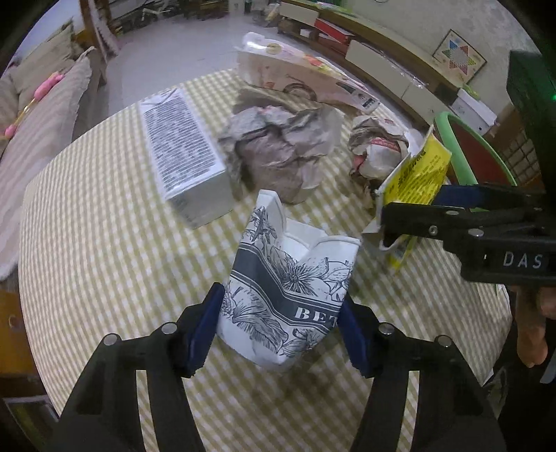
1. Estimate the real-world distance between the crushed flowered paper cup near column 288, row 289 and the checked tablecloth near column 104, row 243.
149 millimetres
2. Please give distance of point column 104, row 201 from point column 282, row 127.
165 millimetres
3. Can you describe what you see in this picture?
Black gripper fingers are around a crumpled, patterned item above a cloth-covered table, with a box and several crumpled wrappers nearby and another black gripper part at the right.
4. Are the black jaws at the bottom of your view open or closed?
They are partly open, with an item between them.
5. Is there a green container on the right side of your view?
Yes, there is.
